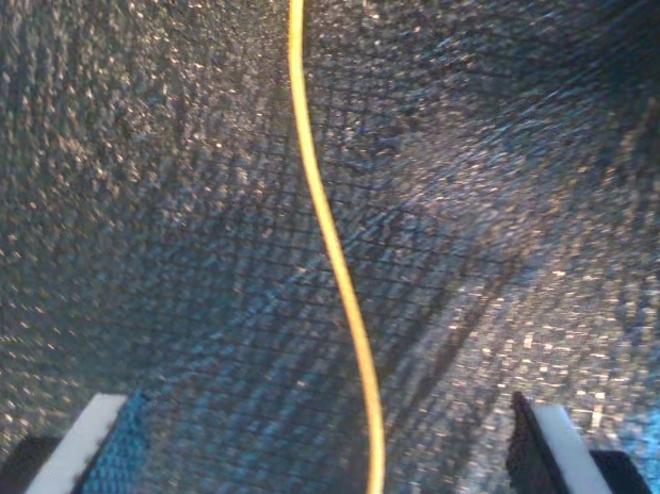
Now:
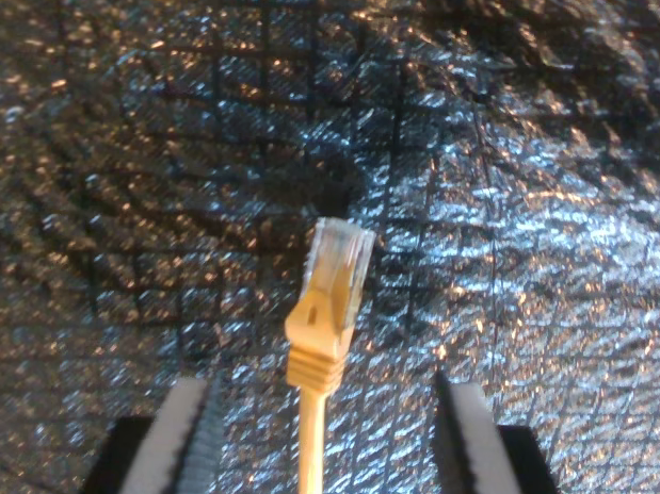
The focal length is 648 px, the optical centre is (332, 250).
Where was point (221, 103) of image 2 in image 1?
out of view
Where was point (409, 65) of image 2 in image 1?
out of view
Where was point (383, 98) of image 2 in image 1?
out of view
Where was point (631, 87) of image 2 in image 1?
out of view
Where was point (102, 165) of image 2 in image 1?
out of view
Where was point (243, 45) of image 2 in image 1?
out of view
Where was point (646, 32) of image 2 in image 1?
out of view
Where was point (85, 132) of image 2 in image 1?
out of view
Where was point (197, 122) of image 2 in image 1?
out of view
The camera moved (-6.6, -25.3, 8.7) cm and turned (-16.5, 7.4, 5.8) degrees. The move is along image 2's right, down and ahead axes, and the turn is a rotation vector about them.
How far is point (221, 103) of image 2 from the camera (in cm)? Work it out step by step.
Same point in image 1: out of view, so can't triangulate
Depth by eye ≈ 13.2 cm
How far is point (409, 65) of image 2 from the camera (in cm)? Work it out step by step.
Same point in image 1: out of view, so can't triangulate
Depth by eye ≈ 13.2 cm
